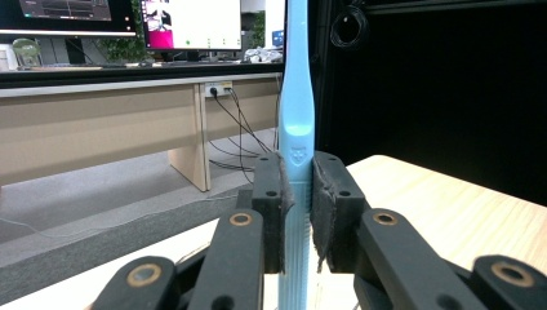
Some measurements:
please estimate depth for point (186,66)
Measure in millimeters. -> Approx. 920 millimeters
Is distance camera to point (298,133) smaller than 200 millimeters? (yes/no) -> Yes
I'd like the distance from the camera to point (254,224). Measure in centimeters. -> Approx. 7.0 centimeters
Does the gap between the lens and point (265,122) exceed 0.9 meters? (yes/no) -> Yes
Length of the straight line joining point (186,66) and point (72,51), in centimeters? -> Approx. 99.8 centimeters
